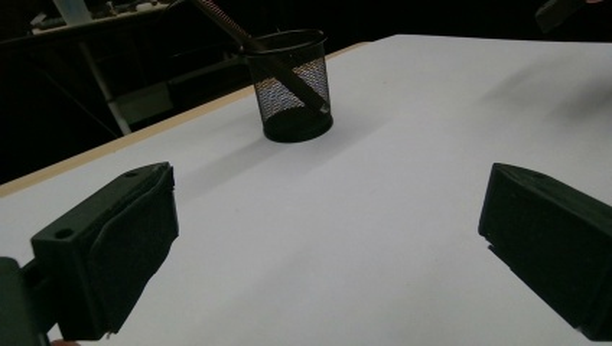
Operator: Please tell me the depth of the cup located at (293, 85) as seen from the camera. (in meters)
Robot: 0.313
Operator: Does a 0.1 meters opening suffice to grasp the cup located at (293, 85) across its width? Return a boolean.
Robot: True
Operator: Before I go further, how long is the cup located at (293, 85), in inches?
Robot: 4.9
